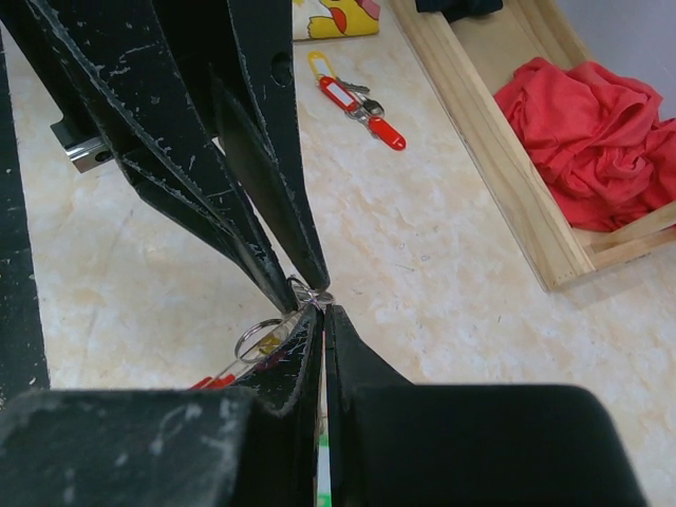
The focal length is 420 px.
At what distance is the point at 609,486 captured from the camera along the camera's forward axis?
0.030m

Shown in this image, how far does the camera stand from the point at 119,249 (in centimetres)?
31.3

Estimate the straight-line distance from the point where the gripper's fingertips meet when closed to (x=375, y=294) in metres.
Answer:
0.217

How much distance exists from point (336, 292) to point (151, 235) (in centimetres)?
15.5

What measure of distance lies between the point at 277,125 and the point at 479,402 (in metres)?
0.109

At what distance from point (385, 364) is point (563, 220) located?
1.225ft

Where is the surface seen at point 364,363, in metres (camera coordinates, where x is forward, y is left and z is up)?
(0.090, -0.006, -0.023)

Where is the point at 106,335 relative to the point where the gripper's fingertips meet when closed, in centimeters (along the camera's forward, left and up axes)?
(13.7, 15.8, -3.5)

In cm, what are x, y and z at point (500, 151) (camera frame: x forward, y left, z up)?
(43.3, -17.1, 11.1)

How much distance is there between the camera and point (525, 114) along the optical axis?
1.450 ft

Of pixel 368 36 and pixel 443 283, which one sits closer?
pixel 443 283

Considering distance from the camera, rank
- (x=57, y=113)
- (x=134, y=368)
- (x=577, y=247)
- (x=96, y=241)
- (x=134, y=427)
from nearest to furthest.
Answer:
(x=134, y=427) < (x=134, y=368) < (x=96, y=241) < (x=57, y=113) < (x=577, y=247)

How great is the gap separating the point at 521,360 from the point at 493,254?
4.26 inches

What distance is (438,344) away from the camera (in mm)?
361

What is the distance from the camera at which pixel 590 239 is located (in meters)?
0.468

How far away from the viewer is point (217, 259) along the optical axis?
0.333 m

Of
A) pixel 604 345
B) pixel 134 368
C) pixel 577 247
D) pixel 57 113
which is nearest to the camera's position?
pixel 134 368

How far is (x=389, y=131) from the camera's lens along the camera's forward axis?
1.447ft

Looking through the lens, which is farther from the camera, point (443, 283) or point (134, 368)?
point (443, 283)

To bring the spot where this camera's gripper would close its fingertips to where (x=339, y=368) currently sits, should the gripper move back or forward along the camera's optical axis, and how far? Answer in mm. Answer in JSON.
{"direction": "back", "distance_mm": 61}

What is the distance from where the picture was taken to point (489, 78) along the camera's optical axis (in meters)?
0.536

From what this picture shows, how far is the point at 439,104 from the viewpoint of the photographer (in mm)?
492

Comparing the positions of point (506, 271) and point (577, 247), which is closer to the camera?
point (577, 247)

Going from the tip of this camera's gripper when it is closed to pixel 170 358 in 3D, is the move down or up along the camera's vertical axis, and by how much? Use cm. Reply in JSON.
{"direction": "down", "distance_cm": 5.2}

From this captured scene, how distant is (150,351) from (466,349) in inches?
10.20

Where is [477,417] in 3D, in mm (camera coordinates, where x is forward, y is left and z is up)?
(33, -11, -13)
